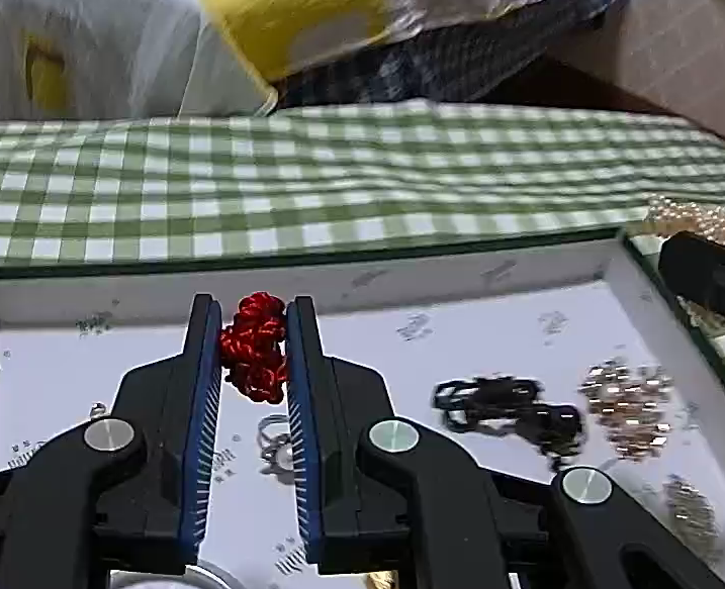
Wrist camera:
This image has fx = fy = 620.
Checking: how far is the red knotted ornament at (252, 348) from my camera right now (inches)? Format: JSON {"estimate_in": 4.9}
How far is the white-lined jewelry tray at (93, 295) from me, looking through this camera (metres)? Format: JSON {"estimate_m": 0.256}
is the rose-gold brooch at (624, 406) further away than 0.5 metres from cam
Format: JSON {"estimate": false}
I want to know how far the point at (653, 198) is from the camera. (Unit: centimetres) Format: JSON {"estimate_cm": 42.7}
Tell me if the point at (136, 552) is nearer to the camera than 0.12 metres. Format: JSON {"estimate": true}
